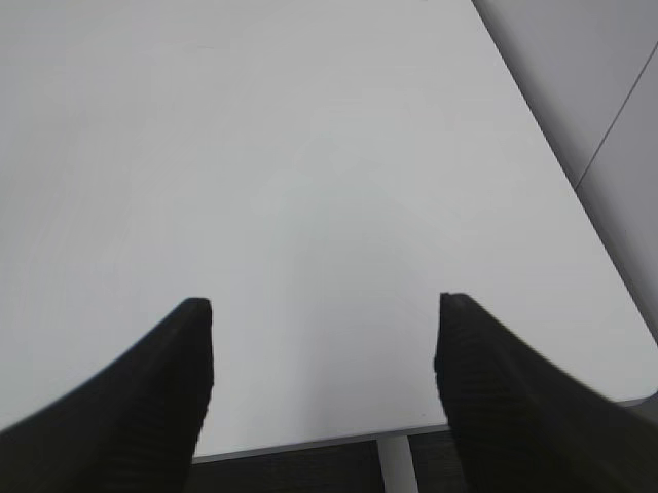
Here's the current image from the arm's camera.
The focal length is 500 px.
Please identify which of point 210,52 and point 432,290 is nearest the camera.
point 432,290
how far between point 432,290 and point 229,192
approximately 19.2 cm
From this vantage point, how far off is point 314,278?
approximately 38.7 cm
Give me the depth of point 609,383.
approximately 33.3 cm
what's the real distance point 331,113 to point 609,383
approximately 32.3 cm
Is point 298,49 nearer to the camera than point 229,192, or the other way round?
point 229,192
